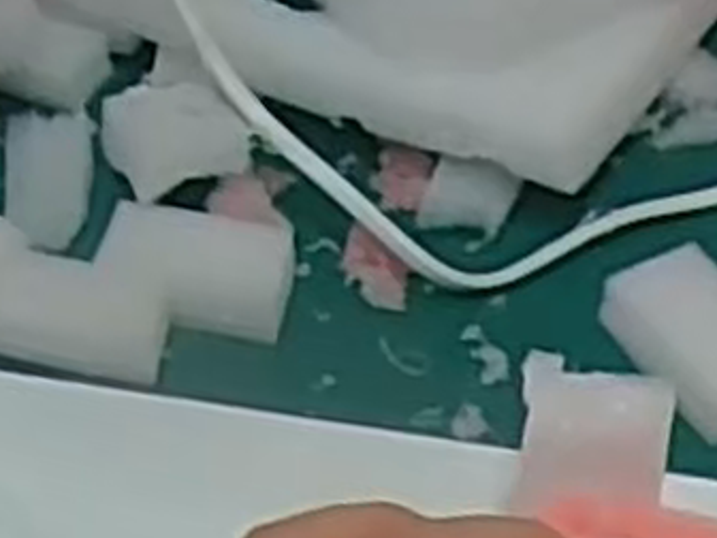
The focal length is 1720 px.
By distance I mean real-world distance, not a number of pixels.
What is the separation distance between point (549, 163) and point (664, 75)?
0.186 ft

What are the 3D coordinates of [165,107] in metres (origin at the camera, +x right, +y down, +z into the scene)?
(-0.051, -0.043, 0.455)

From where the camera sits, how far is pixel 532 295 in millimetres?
428

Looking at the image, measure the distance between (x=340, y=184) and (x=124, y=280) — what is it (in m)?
0.061

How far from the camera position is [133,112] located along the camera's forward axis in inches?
17.92

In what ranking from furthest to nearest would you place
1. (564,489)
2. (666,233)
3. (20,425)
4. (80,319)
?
(666,233) > (80,319) > (20,425) > (564,489)

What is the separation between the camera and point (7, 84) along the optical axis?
0.467 meters

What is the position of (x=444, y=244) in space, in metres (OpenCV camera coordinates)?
(0.022, -0.006, 0.436)

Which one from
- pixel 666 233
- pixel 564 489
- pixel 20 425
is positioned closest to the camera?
pixel 564 489

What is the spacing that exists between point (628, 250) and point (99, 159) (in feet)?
0.459

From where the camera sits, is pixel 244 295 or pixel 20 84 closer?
pixel 244 295

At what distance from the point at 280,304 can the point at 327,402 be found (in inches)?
1.18

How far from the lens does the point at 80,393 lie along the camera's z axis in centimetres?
37.6

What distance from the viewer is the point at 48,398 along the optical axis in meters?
0.372

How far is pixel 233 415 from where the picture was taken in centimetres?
39.0

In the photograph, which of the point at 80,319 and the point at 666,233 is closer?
the point at 80,319

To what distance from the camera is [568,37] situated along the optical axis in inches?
17.65

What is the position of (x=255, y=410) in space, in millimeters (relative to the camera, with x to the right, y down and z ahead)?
(-24, 33, 394)

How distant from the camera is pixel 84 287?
1.346 ft

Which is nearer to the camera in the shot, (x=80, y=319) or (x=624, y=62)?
(x=80, y=319)

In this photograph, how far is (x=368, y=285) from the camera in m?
0.423

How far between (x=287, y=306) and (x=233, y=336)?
0.052 feet

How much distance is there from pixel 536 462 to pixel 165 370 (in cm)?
10.9
